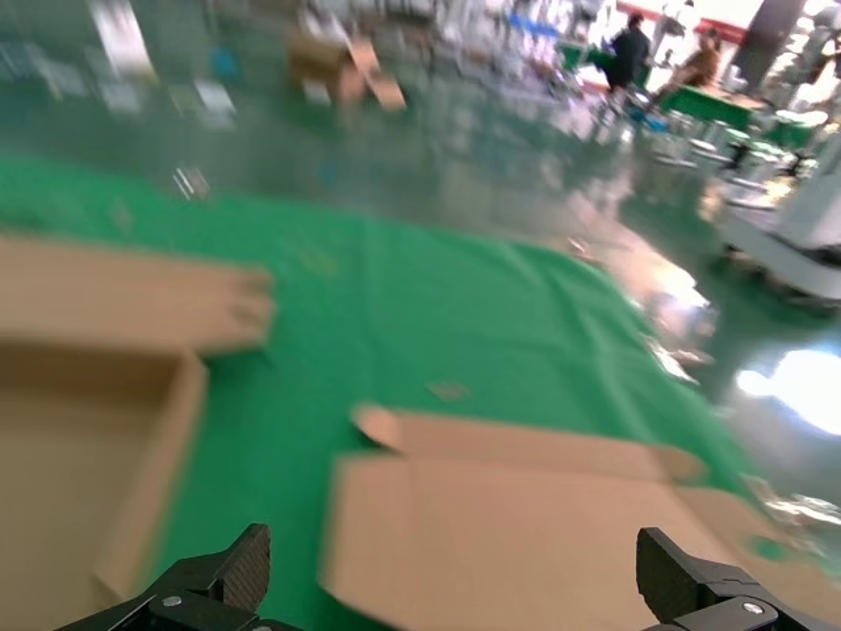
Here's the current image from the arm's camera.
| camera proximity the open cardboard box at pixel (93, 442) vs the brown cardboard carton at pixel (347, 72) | the open cardboard box |
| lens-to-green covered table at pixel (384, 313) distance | 57 centimeters |
